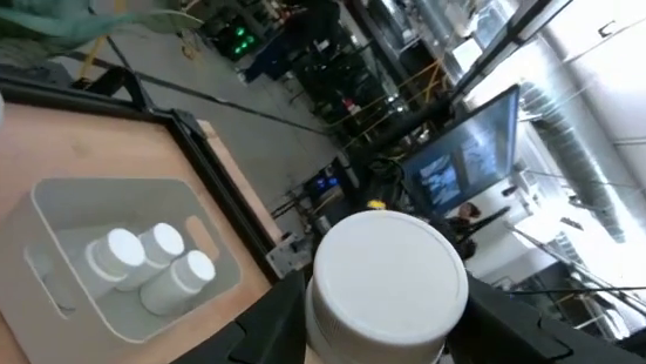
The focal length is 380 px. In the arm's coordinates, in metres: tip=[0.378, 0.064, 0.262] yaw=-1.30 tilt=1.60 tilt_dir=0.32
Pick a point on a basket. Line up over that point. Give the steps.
Basket: at (39, 305)
Spot straight below the gripper: below the image
Error right in the image ≈ -0.053 m
Error up in the image ≈ 0.126 m
Image right, in the arm's axes = (cos(yaw), sin(yaw)) = (cos(-1.30), sin(-1.30)) = (0.267, -0.964)
Image up, in the arm's axes = (-sin(yaw), cos(yaw)) = (0.964, 0.267)
Move = error right × image right + error up × image up = -0.053 × (0.267, -0.964) + 0.126 × (0.964, 0.267) = (0.107, 0.085) m
New position = tip + move = (0.378, 0.064) + (0.107, 0.085) = (0.485, 0.149) m
Distance to move = √(0.107² + 0.085²) = 0.137 m
Lined up to begin with (within 0.02 m)? 0.137 ≥ 0.02, so no
